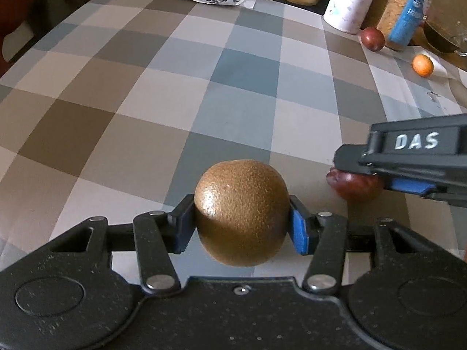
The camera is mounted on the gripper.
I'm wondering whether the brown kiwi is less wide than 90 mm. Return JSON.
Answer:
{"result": true}
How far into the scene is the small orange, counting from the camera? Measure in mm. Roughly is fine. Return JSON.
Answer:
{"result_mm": 357}
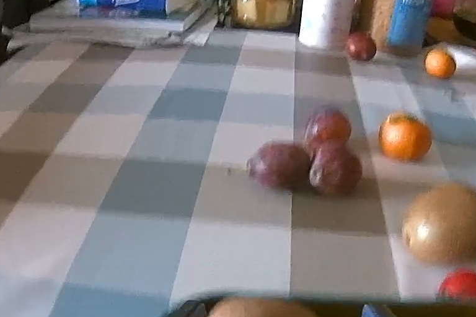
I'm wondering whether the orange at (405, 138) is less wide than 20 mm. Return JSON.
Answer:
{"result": false}
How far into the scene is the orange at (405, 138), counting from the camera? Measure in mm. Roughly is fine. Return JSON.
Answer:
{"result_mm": 352}
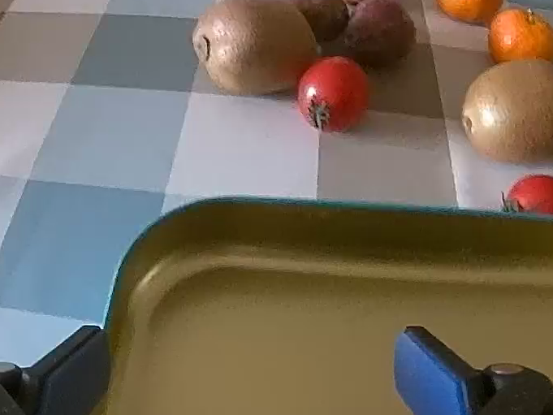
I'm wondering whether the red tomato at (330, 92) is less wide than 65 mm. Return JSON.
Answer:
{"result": true}
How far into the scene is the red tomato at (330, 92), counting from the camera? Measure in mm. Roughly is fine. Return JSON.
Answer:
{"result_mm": 263}
